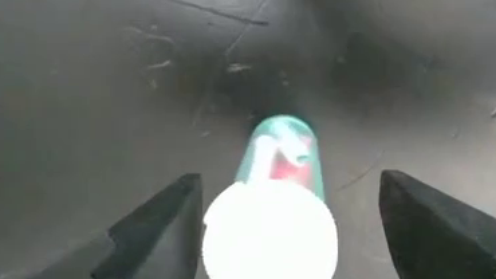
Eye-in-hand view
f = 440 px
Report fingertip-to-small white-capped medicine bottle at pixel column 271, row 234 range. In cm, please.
Approx. 1.9 centimeters
